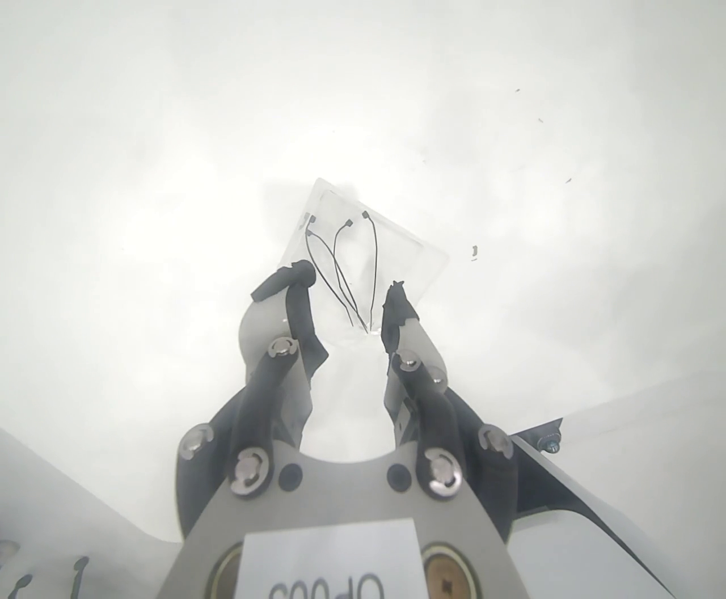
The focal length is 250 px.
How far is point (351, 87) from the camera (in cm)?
16.1
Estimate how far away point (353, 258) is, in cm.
19.9
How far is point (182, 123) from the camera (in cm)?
16.7
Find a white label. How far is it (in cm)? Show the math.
Position in the image: (366, 560)
Edges: (241, 558), (421, 558)
Size in the image = 421 - 241 = 180 px
Actual size ~ 3.4 cm
Distance from the camera = focal length * actual size / size in the image = 250 * 3.4 / 180 = 4.7 cm
